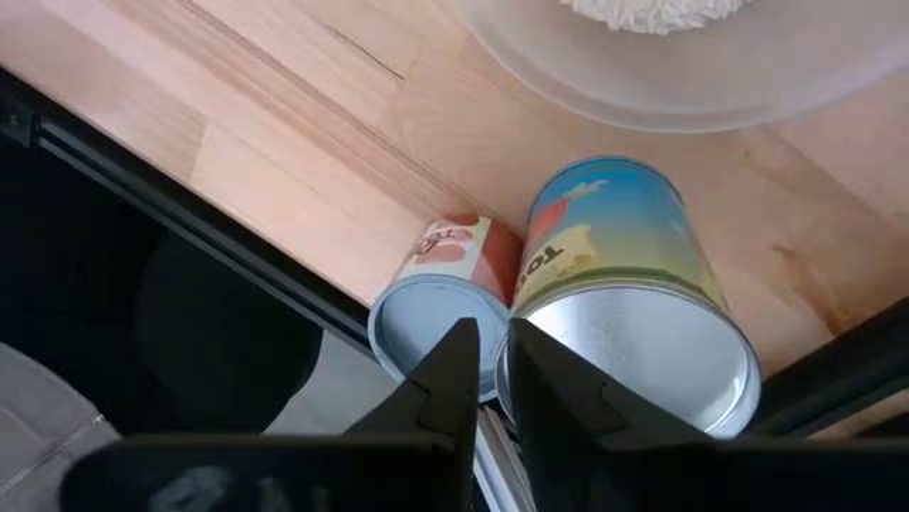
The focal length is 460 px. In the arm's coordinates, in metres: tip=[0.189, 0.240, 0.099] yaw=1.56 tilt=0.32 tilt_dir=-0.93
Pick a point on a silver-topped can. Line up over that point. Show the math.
Silver-topped can: at (619, 296)
Going straight down, the gripper lands at: (528, 222)
Error right in the picture ≈ 0.027 m
Error up in the picture ≈ 0.007 m (measured in the arm's xy plane; from this camera angle, the point appears below the landing spot)
Picture right, in the arm's axes = (cos(yaw), sin(yaw)) = (cos(1.56), sin(1.56)) = (0.011, 1.000)
Picture up, in the arm's axes = (-sin(yaw), cos(yaw)) = (-1.000, 0.011)
Move = error right * picture right + error up * picture up = 0.027 * (0.011, 1.000) + 0.007 * (-1.000, 0.011) = (-0.007, 0.027) m
New position = tip + move = (0.189, 0.240) + (-0.007, 0.027) = (0.182, 0.267) m
Distance to move = sqrt((-0.007)^2 + 0.027^2) = 0.028 m
Lined up to begin with (within 0.02 m)? 0.028 >= 0.02, so no
